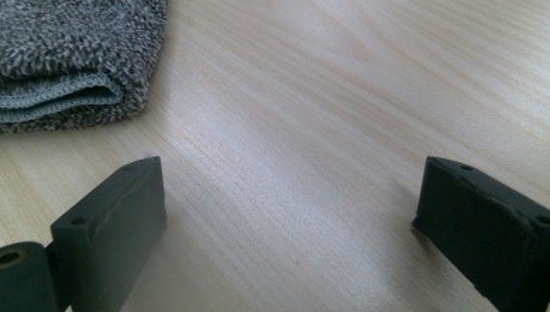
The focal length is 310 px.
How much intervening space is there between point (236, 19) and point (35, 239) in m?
0.121

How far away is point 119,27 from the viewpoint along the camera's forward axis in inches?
4.64

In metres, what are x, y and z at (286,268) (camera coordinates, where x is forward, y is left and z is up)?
(0.094, -0.004, -0.035)

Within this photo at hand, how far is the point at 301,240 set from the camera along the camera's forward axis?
98mm

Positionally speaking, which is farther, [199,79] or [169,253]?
[199,79]

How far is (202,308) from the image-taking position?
0.088m

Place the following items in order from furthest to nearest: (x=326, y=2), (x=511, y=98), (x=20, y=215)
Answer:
(x=326, y=2)
(x=511, y=98)
(x=20, y=215)

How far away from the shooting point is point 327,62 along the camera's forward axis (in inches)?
5.31

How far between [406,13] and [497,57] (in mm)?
45

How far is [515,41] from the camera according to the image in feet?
0.472

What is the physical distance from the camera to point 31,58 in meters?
0.101

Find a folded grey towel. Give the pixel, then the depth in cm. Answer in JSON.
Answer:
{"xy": [58, 52], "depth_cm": 10.2}

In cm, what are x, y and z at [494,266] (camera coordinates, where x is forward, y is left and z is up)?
(6.6, -4.7, -2.3)

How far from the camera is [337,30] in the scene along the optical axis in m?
0.145

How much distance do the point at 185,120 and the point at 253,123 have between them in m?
0.027

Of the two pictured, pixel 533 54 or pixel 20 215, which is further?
pixel 533 54

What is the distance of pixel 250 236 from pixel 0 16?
0.421 ft

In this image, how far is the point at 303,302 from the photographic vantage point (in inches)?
3.54
